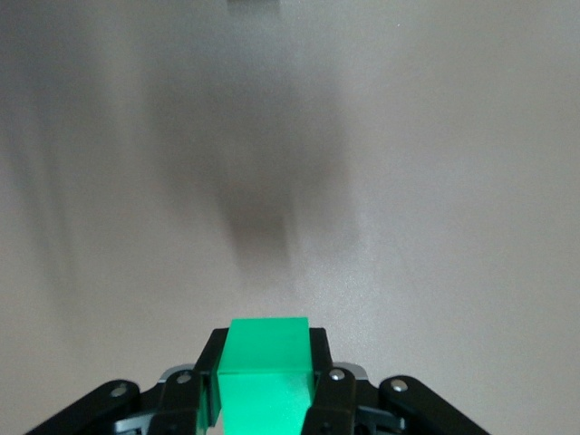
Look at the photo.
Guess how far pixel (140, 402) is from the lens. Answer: Maybe 11.0 cm.
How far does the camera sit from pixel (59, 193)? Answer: It's about 24.9 cm away.
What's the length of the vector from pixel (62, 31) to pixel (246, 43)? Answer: I get 12.6 cm.
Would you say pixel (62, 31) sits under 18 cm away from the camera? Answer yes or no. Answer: No
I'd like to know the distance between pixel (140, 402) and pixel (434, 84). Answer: Roughly 24.0 cm in a straight line.
